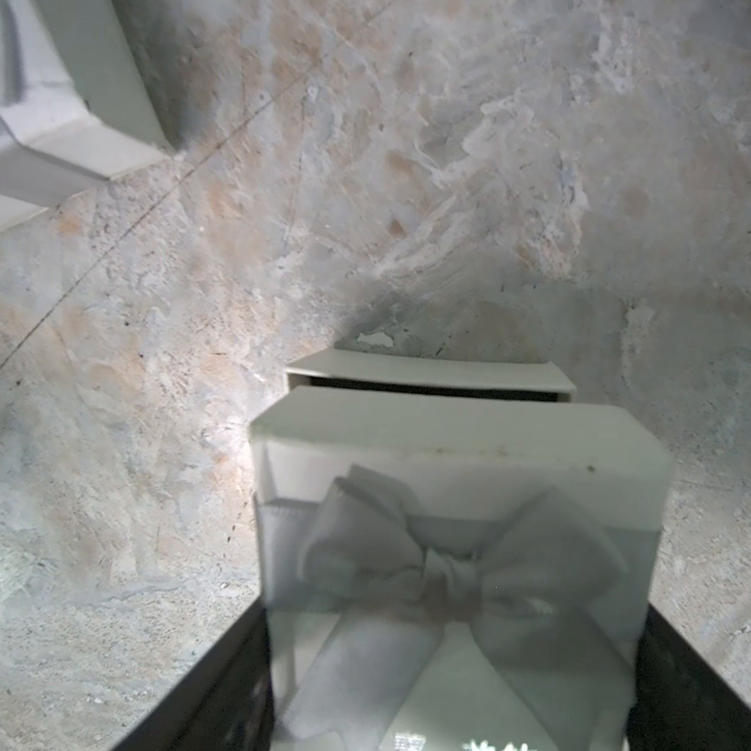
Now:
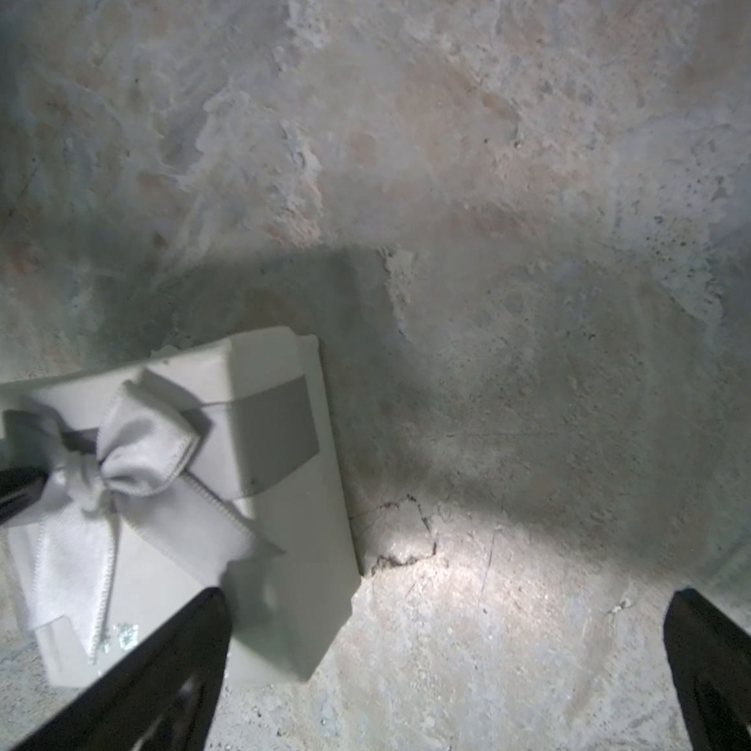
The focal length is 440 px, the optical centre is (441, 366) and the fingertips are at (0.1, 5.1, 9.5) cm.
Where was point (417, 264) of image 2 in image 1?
[655, 322]
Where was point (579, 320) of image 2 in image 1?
out of view
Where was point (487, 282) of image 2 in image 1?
[713, 354]
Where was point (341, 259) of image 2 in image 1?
[584, 298]
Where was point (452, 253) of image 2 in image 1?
[689, 320]
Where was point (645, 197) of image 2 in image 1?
out of view
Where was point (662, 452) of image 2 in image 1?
out of view
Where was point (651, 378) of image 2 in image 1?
out of view
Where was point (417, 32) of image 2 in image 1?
[718, 112]
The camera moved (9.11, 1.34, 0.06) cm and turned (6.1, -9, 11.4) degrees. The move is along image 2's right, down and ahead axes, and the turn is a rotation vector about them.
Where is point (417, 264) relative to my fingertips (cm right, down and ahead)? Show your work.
Same point in image 1: (655, 322)
Lens distortion: small
With the camera's turn undone = (655, 322) rotated by (-6.1, 9, -11.4) degrees = (735, 315)
Parallax in x = 735 − 417 = 318 px
Pixels from centre = 735 − 441 = 294 px
Depth = (focal length × move right − pixels from centre × move ahead) ÷ parallax = (440 × 9.11 − 294 × 0.06) ÷ 318 = (4008.4 − 17.64) ÷ 318 = 3990.76 ÷ 318 = 12.5 cm
Right of the camera ≈ -0.7 cm
Down from the camera ≈ -2.7 cm
From the fingertips = (right, down, depth) − fingertips = (-0.7, -2.7, 12.5) − (0.1, 5.1, 9.5) = (-0.8, -7.8, 3.0) cm
Would the fingertips close on that exact spot? no
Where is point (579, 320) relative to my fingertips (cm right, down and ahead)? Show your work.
Same point in image 1: out of view, so can't triangulate
Depth ≈ 11.8 cm
Right of the camera = (x − centre x) × depth ÷ focal length = (579 − 441) × 11.8 ÷ 440 = 3.7 cm
Down from the camera = (y − centre y) × depth ÷ focal length = (320 − 366) × 11.8 ÷ 440 = -1.2 cm
From the fingertips = (right, down, depth) − fingertips = (3.7, -1.2, 11.8) − (0.1, 5.1, 9.5) = (3.6, -6.3, 2.3) cm
Would the fingertips close on that exact spot? no
